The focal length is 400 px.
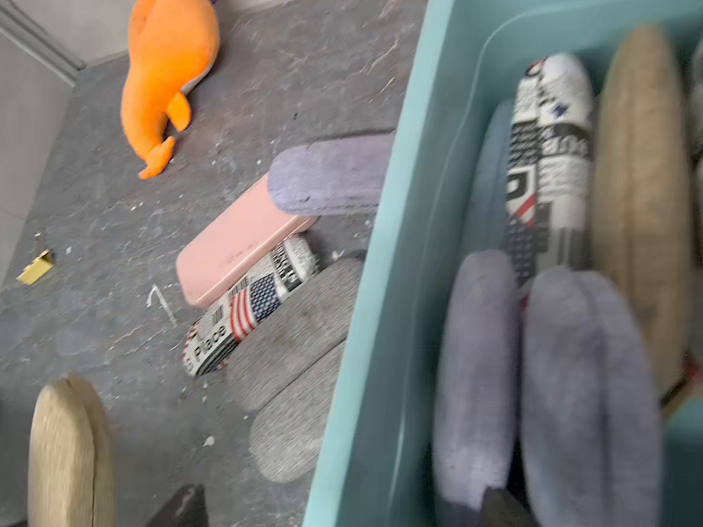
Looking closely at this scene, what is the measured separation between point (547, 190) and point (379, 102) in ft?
0.882

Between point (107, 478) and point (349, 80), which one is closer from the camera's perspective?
point (107, 478)

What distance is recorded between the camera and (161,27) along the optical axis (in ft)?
1.616

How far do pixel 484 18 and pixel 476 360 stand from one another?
0.576ft

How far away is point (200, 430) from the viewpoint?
1.285ft

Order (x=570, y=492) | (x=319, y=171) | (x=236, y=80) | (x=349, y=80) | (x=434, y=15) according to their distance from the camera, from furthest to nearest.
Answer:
(x=236, y=80)
(x=349, y=80)
(x=319, y=171)
(x=434, y=15)
(x=570, y=492)

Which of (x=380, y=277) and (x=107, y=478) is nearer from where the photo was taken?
(x=380, y=277)

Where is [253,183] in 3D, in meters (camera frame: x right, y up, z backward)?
(-0.113, 0.085, -0.466)

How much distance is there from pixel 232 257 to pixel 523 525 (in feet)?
1.190

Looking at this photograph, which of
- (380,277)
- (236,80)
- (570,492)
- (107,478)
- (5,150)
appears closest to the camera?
(570,492)

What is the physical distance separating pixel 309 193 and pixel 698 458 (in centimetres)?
31.4

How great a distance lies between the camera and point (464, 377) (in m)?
0.168

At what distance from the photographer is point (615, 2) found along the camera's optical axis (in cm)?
21.6

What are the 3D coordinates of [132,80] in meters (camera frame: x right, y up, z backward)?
(-0.282, 0.219, -0.522)

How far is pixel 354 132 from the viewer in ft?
1.402

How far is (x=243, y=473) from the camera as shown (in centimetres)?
35.9

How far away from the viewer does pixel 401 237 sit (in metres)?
0.171

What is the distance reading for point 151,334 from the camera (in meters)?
0.459

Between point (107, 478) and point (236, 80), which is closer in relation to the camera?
point (107, 478)

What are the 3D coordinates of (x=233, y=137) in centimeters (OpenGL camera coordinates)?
(-14.8, 14.5, -50.5)

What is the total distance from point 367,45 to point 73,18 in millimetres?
561

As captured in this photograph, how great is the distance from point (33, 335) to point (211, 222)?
1.043 ft

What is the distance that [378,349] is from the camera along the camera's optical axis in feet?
0.534
